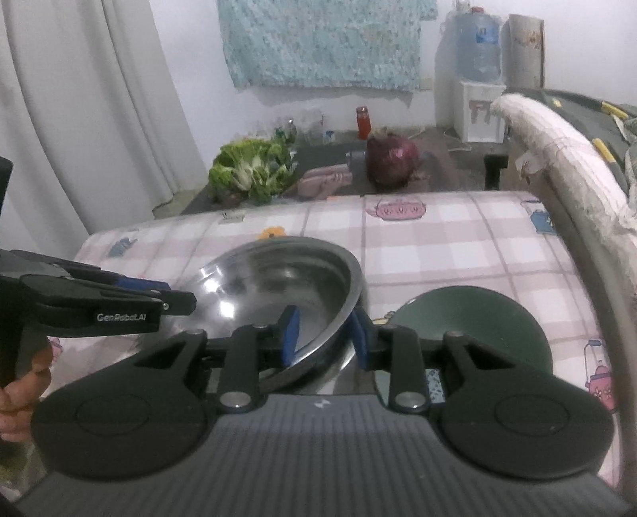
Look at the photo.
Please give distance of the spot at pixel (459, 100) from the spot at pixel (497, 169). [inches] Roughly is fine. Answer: Around 42 inches.
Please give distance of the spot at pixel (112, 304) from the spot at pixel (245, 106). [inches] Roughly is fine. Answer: Around 81 inches.
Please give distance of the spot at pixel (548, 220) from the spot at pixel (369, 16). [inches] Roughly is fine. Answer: Around 65 inches.
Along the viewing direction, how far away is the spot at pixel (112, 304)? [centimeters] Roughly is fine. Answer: 12 centimeters from the camera.
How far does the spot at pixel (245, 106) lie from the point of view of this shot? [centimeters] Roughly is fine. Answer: It's about 186 centimeters away.
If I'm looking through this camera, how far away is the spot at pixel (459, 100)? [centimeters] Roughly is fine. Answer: The camera is 143 centimeters from the spot at pixel (459, 100).
